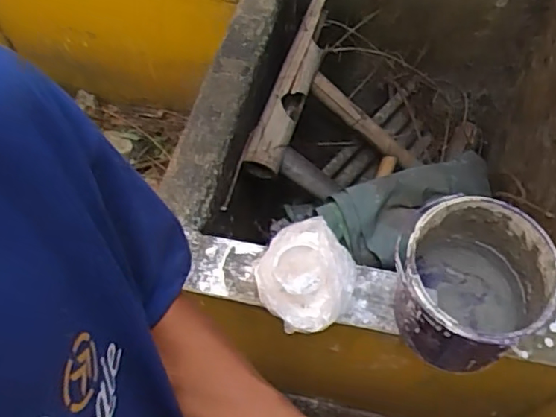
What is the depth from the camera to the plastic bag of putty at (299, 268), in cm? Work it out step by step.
Edges: (273, 237), (337, 321)
Real span parallel to the image plane ≈ 15.5 cm
Apparent span = √((337 - 273)² + (321 - 237)²) = 106 px
Focal length ≈ 550 px
Distance = focal length × real span / apparent span = 550 × 15.5 / 106 = 80.4 cm
